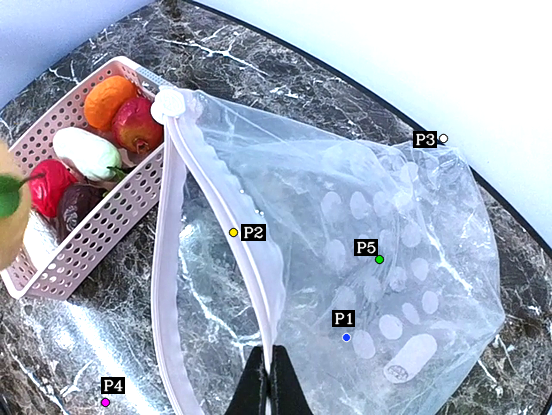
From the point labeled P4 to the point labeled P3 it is 23 inches.
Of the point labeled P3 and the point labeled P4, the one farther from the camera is the point labeled P3.
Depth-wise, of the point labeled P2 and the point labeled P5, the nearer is the point labeled P2.
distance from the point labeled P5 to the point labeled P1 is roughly 4 inches
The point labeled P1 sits 11 inches from the camera.
